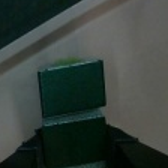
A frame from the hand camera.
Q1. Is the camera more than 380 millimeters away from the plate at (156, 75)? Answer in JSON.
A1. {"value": false}

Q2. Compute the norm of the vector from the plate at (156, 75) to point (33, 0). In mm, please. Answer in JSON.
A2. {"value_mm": 101}

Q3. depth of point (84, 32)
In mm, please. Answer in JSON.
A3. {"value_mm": 173}

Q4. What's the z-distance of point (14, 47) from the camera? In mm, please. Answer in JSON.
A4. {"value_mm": 162}

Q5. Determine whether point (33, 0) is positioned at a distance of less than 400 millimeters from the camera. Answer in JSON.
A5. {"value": true}

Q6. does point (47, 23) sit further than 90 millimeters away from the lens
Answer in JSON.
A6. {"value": true}

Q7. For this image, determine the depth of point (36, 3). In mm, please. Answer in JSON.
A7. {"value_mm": 166}

